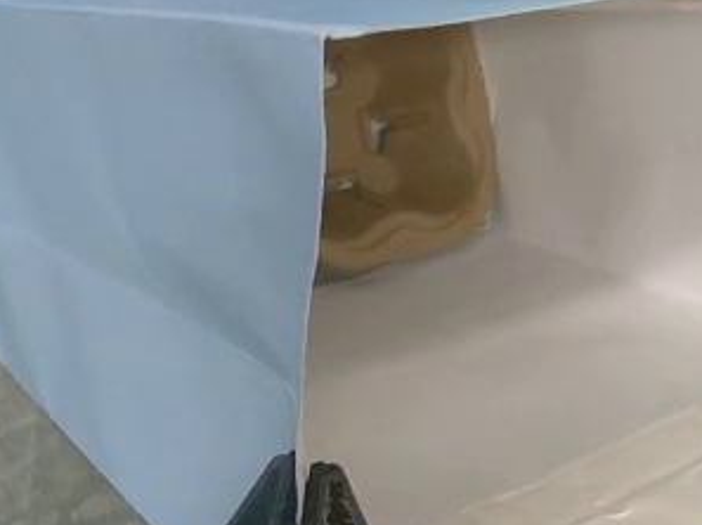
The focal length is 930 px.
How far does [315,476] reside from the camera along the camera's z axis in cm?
13.0

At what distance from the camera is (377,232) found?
0.37 metres

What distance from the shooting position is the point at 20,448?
37.9 centimetres

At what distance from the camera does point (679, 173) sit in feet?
1.08
